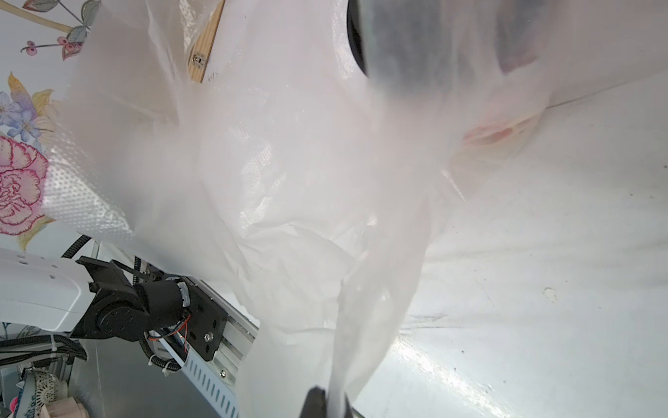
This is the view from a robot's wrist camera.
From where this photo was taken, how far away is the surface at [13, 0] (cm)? 48.5 centimetres
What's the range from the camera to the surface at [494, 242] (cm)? 27.6 centimetres
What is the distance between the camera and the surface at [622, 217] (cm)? 23.6 centimetres
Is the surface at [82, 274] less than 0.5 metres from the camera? yep
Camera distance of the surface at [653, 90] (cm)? 23.3 centimetres
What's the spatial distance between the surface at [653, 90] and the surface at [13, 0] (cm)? 76.7 centimetres
